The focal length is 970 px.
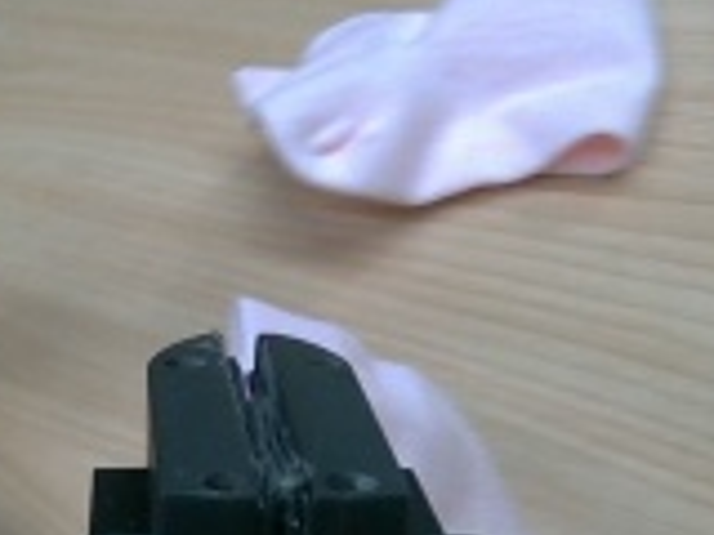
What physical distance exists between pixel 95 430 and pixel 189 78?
149mm

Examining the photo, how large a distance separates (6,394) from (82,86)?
0.145 metres

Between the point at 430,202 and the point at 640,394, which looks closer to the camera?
the point at 640,394

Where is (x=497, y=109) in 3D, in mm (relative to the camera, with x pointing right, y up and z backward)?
(34, 39, -261)

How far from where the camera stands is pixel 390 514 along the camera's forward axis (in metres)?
0.077

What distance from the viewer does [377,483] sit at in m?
0.078

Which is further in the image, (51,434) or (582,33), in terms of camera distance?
(582,33)

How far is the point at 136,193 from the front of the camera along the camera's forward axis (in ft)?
0.954

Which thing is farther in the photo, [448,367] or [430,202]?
[430,202]

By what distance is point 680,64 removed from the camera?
10.71 inches

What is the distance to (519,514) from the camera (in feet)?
0.610

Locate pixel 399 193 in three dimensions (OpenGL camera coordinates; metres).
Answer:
(0.009, 0.017, -0.245)

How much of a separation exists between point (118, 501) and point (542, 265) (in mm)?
161

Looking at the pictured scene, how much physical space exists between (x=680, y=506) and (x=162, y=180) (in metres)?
0.174

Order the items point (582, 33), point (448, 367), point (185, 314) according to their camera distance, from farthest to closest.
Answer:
point (582, 33), point (185, 314), point (448, 367)

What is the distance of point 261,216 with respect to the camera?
268mm

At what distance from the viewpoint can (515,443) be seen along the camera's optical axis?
19.8 cm

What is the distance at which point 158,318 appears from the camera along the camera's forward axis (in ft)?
0.812

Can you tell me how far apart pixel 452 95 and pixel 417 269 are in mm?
50

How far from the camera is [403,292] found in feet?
0.772

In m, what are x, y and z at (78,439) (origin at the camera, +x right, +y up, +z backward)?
(-0.067, -0.041, -0.223)

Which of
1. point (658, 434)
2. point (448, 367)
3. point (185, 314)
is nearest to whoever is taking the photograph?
point (658, 434)
